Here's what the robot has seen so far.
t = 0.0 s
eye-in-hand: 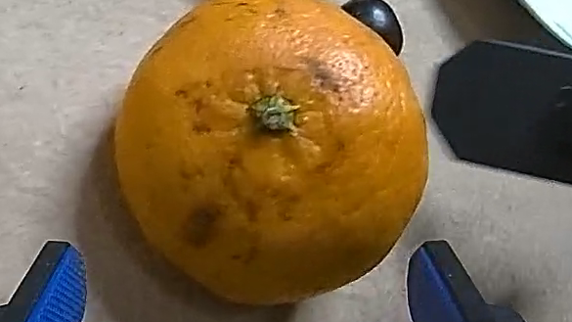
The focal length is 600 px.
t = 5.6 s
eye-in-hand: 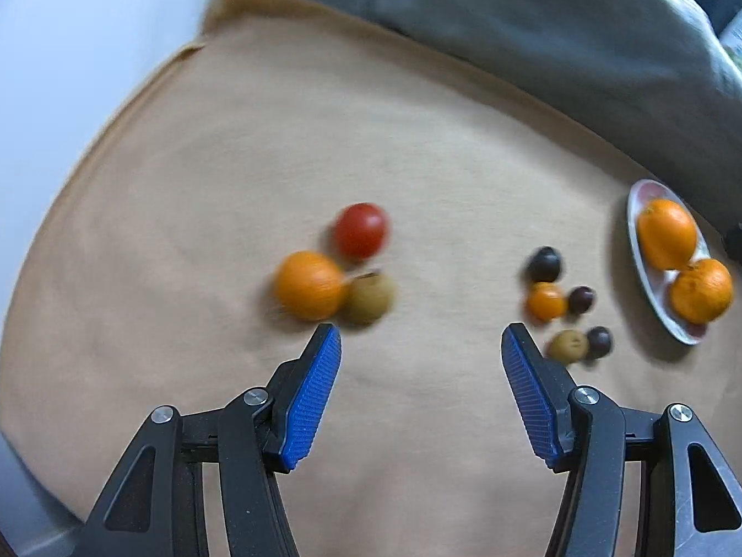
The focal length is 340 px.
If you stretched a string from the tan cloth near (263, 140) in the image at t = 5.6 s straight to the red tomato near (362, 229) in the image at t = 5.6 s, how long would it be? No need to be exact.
10 cm.
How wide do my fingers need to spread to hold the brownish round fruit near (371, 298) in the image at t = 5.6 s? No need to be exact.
3 cm.
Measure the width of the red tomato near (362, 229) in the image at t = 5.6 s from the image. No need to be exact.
4 cm.
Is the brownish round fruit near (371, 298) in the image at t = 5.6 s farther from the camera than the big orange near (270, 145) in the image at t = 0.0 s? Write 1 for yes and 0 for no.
1
